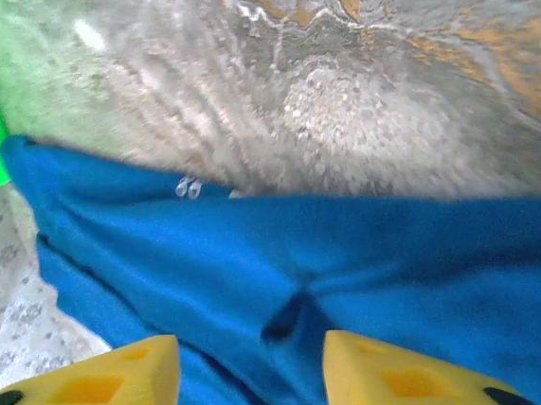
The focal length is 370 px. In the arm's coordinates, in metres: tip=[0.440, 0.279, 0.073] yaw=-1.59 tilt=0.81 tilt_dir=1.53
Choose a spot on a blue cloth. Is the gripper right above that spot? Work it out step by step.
Blue cloth: at (249, 278)
Spot straight below the gripper: (331, 290)
Offset right in the image ≈ -0.042 m
Offset up in the image ≈ -0.018 m, ignoring height (the point only appears above the landing spot because of the viewpoint)
Image right, in the arm's axes = (cos(yaw), sin(yaw)) = (cos(-1.59), sin(-1.59)) = (-0.019, -1.000)
Image up, in the arm's axes = (-sin(yaw), cos(yaw)) = (1.000, -0.019)
Move = offset right × image right + offset up × image up = -0.042 × (-0.019, -1.000) + (-0.018) × (1.000, -0.019) = (-0.017, 0.042) m
New position = tip + move = (0.440, 0.279) + (-0.017, 0.042) = (0.423, 0.321) m
Length of the move = √((-0.017)² + 0.042²) = 0.045 m
Lined up (within 0.02 m)? 0.045 ≥ 0.02, so no
